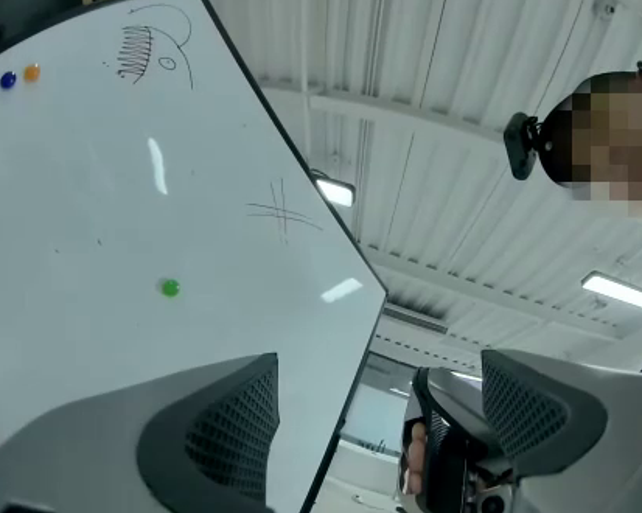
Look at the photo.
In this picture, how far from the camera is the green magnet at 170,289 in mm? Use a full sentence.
From the viewpoint of this photo, the green magnet at 170,289 is 433mm away.
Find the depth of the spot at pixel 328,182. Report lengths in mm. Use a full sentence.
From the look of it, the spot at pixel 328,182 is 1801mm from the camera.
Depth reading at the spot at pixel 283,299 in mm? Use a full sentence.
The range from the camera to the spot at pixel 283,299 is 620mm.
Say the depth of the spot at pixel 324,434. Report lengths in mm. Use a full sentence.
The spot at pixel 324,434 lies at roughly 688mm from the camera.
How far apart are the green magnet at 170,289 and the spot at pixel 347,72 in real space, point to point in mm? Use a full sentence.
From the green magnet at 170,289 to the spot at pixel 347,72 it is 1752mm.
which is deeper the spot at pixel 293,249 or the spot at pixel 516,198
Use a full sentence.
Ranking the spot at pixel 293,249 and the spot at pixel 516,198 by depth, the farther comes out as the spot at pixel 516,198.
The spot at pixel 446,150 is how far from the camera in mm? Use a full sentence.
In this image, the depth of the spot at pixel 446,150 is roughly 1473mm.
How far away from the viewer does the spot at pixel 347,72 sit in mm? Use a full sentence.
Looking through the camera, the spot at pixel 347,72 is about 1419mm away.
